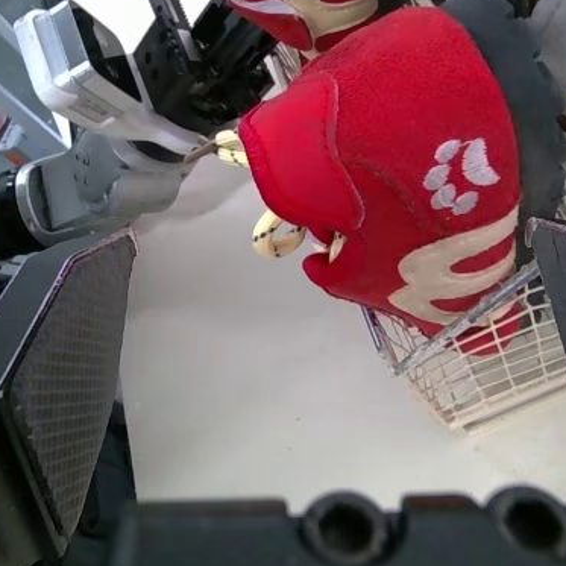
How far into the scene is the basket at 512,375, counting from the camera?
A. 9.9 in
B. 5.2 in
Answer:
A
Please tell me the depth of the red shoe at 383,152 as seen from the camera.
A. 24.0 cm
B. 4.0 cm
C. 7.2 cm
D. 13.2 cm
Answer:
D
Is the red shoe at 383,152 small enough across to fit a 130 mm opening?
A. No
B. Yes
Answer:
B
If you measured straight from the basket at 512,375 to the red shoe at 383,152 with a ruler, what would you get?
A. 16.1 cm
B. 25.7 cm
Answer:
A
